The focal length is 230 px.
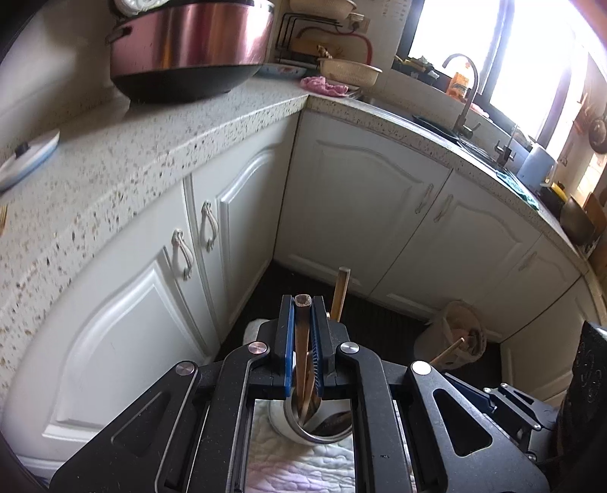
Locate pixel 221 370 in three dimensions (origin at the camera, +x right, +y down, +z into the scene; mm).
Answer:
(-27, 41, 68)

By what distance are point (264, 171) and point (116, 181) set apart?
0.406 m

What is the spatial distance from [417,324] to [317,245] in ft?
2.063

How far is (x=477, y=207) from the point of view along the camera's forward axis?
21.91 inches

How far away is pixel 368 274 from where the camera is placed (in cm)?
90.9

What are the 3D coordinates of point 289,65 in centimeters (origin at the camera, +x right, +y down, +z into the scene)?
(-4.7, -78.5, 77.6)

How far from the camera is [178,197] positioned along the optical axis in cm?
26.5

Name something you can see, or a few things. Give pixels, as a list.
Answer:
- holder (323, 435)

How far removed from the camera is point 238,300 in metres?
0.753

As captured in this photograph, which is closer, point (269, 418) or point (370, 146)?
point (269, 418)

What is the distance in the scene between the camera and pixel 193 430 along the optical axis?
0.157 feet

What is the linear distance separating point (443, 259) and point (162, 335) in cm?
85.5

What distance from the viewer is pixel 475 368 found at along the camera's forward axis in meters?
0.802

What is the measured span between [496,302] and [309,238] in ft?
2.928

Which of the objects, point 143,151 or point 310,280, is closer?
point 143,151

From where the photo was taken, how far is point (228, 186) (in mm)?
390

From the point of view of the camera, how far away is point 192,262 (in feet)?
1.091

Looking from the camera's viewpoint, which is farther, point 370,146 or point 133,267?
point 370,146
